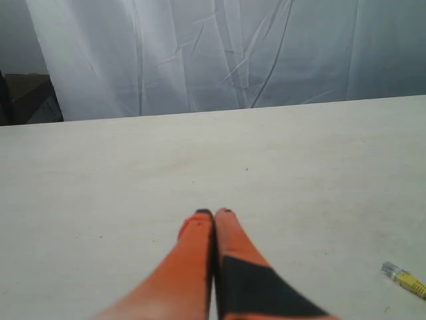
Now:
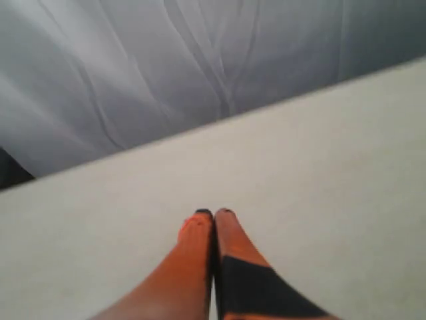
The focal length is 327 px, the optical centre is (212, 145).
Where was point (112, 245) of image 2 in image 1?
[128, 152]
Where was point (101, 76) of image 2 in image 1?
[152, 56]
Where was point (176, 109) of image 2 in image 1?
[203, 104]
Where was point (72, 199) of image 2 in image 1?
[103, 128]
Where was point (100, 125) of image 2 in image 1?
[138, 100]
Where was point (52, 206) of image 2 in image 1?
[85, 130]
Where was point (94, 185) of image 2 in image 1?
[124, 123]
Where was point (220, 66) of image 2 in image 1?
[247, 73]
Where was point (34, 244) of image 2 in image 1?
[64, 146]
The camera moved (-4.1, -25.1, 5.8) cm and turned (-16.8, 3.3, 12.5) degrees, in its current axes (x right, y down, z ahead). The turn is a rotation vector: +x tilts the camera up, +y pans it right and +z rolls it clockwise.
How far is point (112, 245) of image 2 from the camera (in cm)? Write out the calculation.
Same point in image 1: (128, 152)
Lens distortion: small
Without the rotation = (128, 152) rotated by (16.8, -3.3, -12.5) degrees = (98, 75)
Parallax in y = 75 - 245 = -170 px
Pixels from centre = 75 - 145 = -70 px
Depth = (focal length × move down - pixels from centre × move ahead) / parallax = (327 × (-25.1) - (-70) × 5.8) / (-170) = (-8207.7 - (-406)) / (-170) = -7801.7 / (-170) = 45.9 cm
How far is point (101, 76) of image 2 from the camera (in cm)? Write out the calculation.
Same point in image 1: (152, 56)
Lens distortion: small
Without the rotation = (152, 56) rotated by (16.8, -3.3, -12.5) degrees = (91, -40)
Parallax in y = -40 - 76 = -116 px
Pixels from centre = -40 - 145 = -185 px
Depth = (focal length × move down - pixels from centre × move ahead) / parallax = (327 × (-25.1) - (-185) × 5.8) / (-116) = (-8207.7 - (-1073)) / (-116) = -7134.7 / (-116) = 61.5 cm
